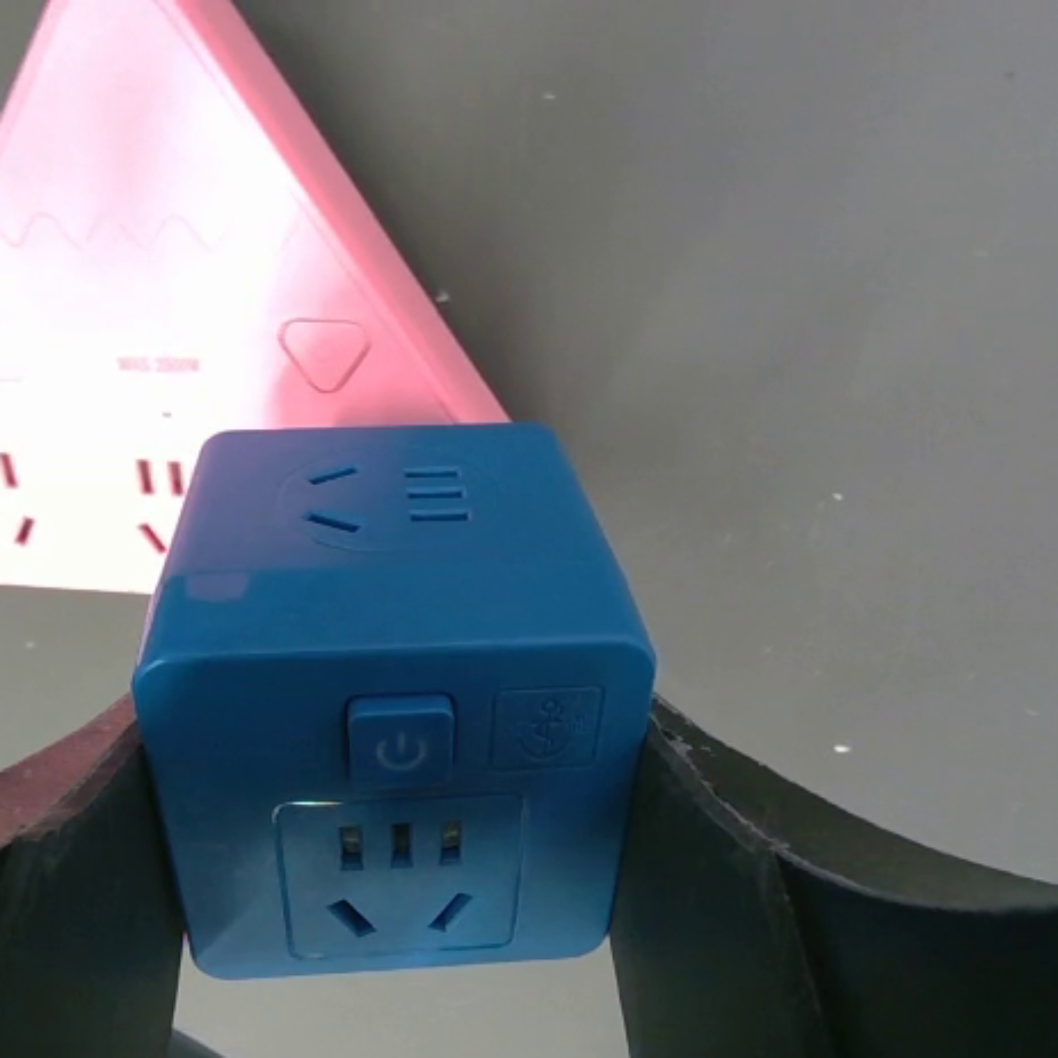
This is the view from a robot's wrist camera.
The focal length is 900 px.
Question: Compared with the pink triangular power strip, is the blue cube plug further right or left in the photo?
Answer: Right

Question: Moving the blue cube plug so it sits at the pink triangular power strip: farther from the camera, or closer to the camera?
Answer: Farther

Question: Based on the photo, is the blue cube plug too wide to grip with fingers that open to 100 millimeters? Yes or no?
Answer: No

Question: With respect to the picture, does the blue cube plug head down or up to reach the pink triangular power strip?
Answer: Up

